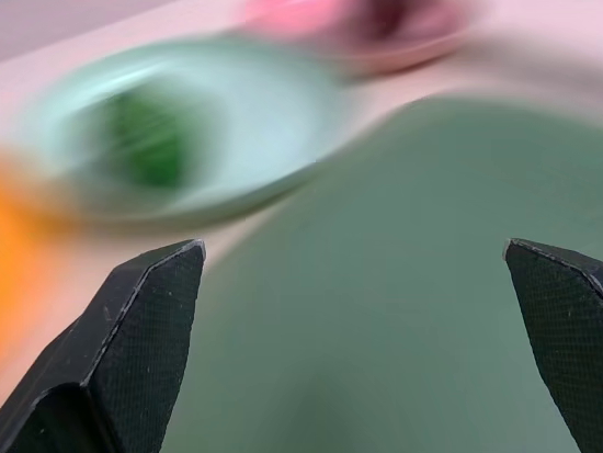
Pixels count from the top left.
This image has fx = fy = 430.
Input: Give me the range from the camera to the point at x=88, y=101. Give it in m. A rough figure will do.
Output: Its depth is about 0.29 m.
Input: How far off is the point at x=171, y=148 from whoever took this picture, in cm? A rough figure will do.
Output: Maybe 21 cm.
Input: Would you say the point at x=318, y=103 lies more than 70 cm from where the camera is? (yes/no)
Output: No.
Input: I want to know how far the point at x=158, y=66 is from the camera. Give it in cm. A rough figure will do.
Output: About 33 cm.
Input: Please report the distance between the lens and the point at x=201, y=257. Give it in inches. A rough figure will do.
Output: Its depth is about 4 in.
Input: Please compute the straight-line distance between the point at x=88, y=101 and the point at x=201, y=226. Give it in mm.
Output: Just about 145 mm.
